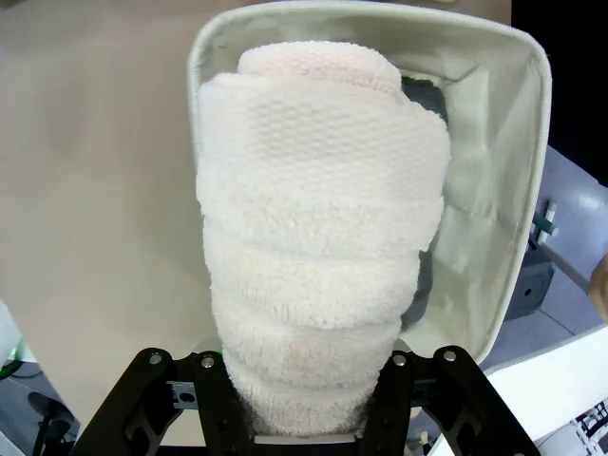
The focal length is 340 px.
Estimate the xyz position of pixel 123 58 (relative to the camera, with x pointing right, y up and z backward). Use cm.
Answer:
(-14.9, 14.6, -23.0)

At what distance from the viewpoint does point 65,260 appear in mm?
299

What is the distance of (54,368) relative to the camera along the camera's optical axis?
14.35 inches

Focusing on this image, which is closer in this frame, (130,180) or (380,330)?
(380,330)

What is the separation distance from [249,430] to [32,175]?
0.322 meters

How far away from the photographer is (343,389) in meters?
0.088

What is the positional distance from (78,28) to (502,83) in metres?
0.349

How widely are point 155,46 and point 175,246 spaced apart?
0.600 feet

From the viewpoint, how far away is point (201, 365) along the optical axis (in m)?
0.102

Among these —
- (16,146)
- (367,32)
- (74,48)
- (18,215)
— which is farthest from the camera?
(18,215)

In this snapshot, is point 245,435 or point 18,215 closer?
point 245,435

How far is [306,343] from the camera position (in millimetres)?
83

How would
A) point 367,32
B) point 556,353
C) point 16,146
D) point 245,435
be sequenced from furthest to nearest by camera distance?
point 556,353, point 16,146, point 367,32, point 245,435

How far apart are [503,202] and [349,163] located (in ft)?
0.777

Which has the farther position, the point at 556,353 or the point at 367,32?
the point at 556,353

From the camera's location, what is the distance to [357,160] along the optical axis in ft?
0.233

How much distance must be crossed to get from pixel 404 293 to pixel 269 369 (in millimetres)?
41

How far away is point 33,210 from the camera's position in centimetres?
27.0

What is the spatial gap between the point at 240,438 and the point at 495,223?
0.269 m

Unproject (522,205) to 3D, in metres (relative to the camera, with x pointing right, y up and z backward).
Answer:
(0.166, 0.023, -0.226)

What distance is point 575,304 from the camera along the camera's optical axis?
175.5 centimetres

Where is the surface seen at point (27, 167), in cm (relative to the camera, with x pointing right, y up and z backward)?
(-26.8, 6.5, -25.0)

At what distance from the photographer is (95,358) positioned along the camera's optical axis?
364mm
